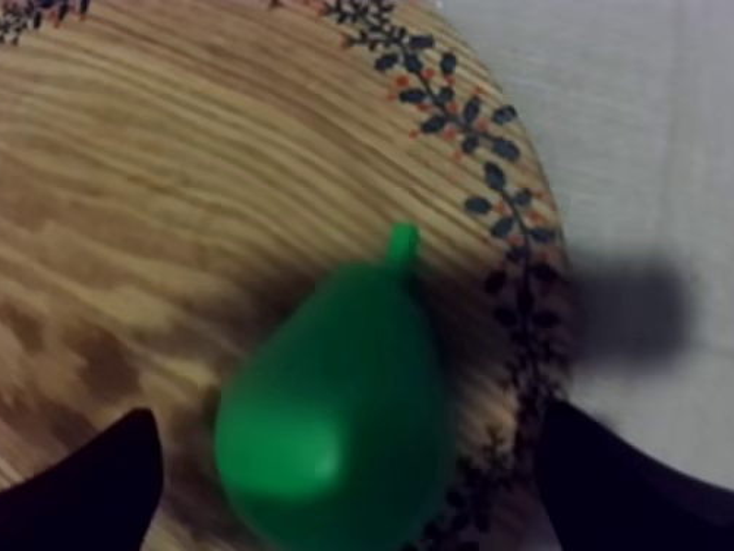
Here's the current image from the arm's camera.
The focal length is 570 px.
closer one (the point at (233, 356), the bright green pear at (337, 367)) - the bright green pear at (337, 367)
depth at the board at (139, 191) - 204 millimeters
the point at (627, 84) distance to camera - 174 millimeters
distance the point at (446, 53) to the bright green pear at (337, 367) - 106 millimeters
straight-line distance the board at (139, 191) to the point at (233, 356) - 73 millimeters
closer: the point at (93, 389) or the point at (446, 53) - the point at (446, 53)
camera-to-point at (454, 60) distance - 173 millimeters
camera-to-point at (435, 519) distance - 187 millimeters
